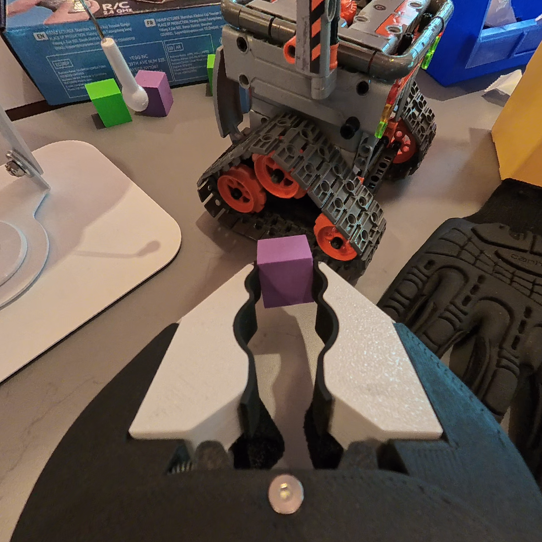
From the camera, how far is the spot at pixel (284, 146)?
152mm
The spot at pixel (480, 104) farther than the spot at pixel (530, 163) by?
88mm
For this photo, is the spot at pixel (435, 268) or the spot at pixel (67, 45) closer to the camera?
the spot at pixel (435, 268)
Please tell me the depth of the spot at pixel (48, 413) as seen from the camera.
157mm
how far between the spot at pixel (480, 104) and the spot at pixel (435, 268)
257mm
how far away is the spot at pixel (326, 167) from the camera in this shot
162mm
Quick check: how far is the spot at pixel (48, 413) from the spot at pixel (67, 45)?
297mm
